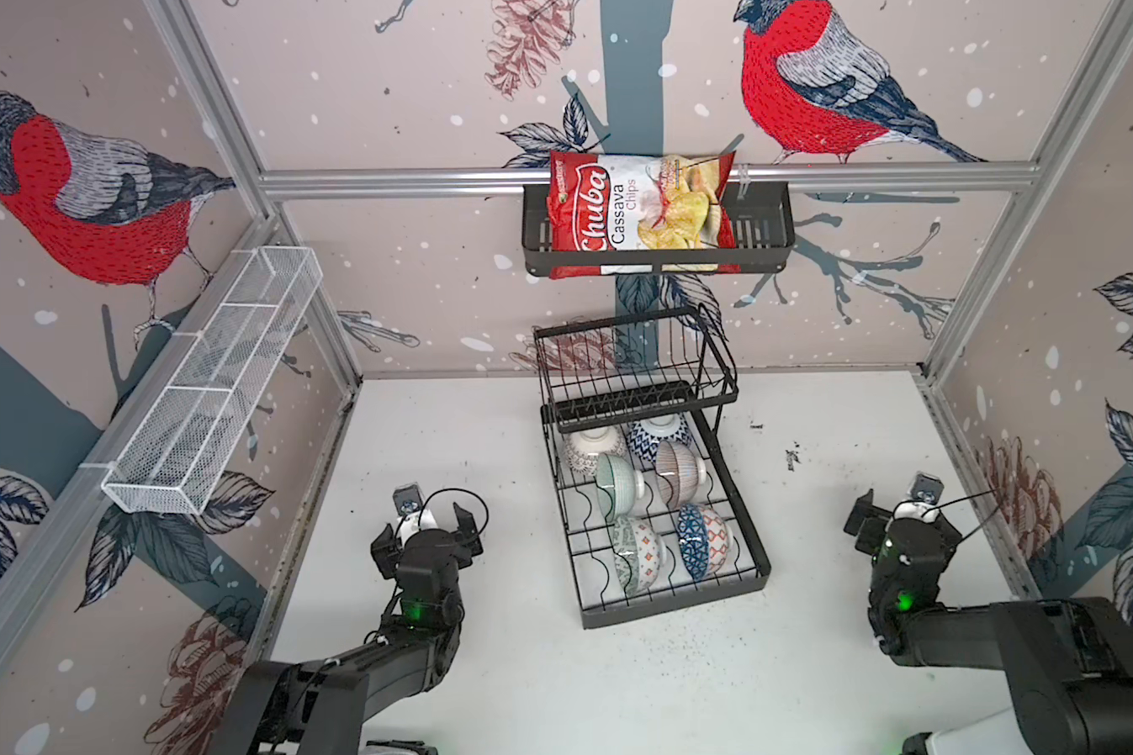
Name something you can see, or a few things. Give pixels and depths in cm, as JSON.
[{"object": "orange and blue patterned bowl", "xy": [647, 435], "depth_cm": 104.7}, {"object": "maroon striped bowl", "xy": [680, 474], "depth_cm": 95.1}, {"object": "white red dotted bowl", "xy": [585, 448], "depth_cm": 103.5}, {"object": "red cassava chips bag", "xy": [600, 201], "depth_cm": 88.8}, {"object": "white wire mesh basket", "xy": [166, 460], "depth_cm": 70.9}]
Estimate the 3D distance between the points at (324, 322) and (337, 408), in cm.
18.6
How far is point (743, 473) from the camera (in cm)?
108.4
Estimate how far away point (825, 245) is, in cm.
106.6
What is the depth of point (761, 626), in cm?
90.2
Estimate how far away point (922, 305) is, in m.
1.164
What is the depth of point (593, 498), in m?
1.028
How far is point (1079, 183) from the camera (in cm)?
92.8
